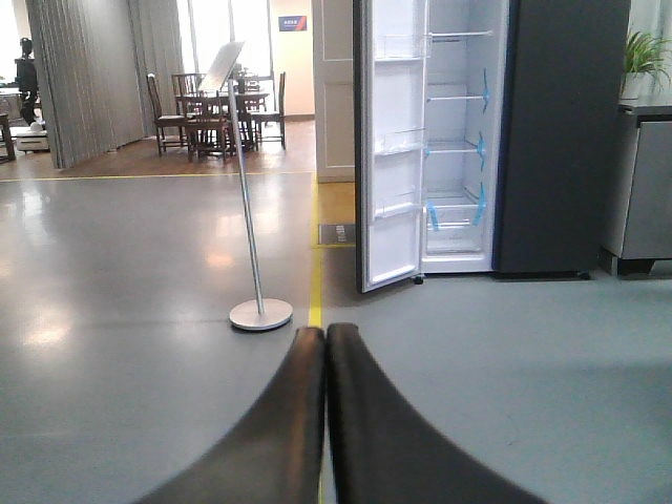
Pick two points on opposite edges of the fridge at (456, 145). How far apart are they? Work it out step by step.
True size ≈ 114.8 cm
Endpoints: (356, 145), (610, 145)
Size in pixels = 610 - 356 = 254 px
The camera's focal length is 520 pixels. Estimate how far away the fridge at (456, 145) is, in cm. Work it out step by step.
Depth = focal length × true size / size in pixels = 520 × 114.8 / 254 = 235.0 cm
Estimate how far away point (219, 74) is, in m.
1.881
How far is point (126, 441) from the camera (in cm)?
150.6
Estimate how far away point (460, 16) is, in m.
2.634
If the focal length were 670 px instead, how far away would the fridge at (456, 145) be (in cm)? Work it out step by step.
Depth = focal length × true size / size in pixels = 670 × 114.8 / 254 = 302.8 cm
